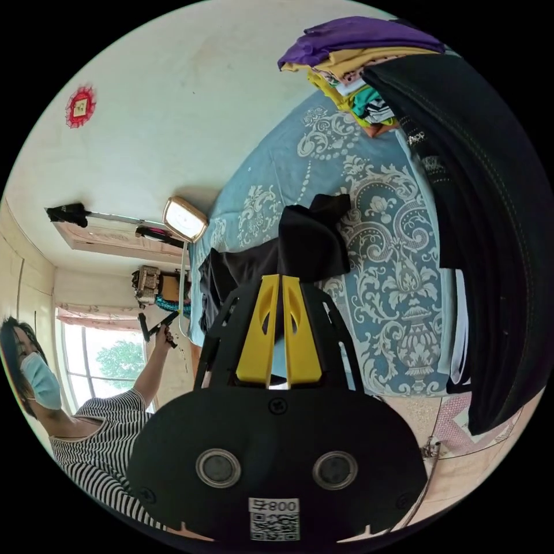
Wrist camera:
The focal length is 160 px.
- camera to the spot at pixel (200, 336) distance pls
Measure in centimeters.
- I'd estimate 106.4 cm.
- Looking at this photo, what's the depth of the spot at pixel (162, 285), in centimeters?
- About 241.3 cm from the camera.
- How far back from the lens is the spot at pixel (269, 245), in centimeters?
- I'd say 51.2 cm.
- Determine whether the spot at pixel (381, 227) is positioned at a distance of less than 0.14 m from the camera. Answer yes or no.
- no
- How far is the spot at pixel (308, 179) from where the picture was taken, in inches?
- Roughly 16.6 in from the viewpoint.
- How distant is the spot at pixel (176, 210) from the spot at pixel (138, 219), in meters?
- approx 0.515 m
